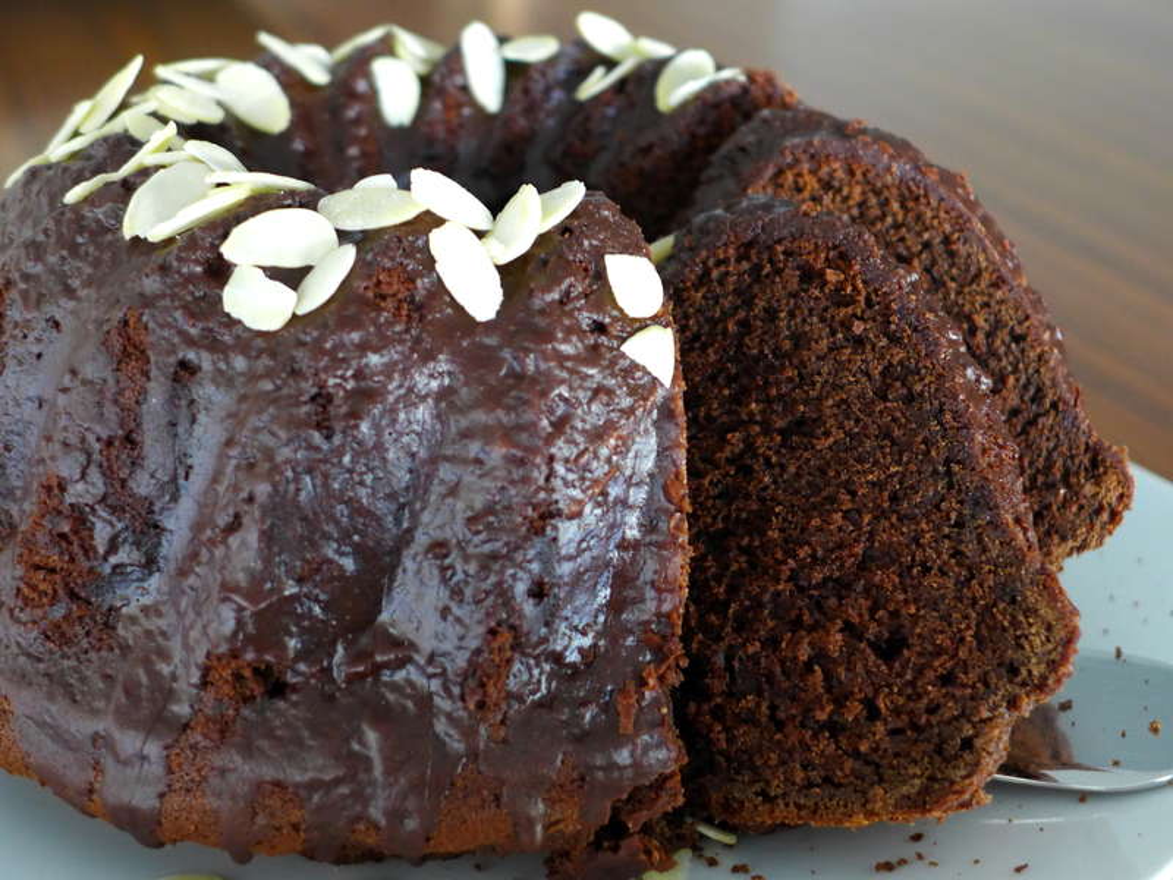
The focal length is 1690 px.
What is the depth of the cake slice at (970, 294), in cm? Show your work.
Edges: (744, 128), (1131, 506)
Real span ≈ 10.2 cm
Span in the image = √((1131 - 744)² + (506 - 128)²) = 541 px
Distance = focal length · real span / span in the image = 1690 · 10.2 / 541 = 31.9 cm
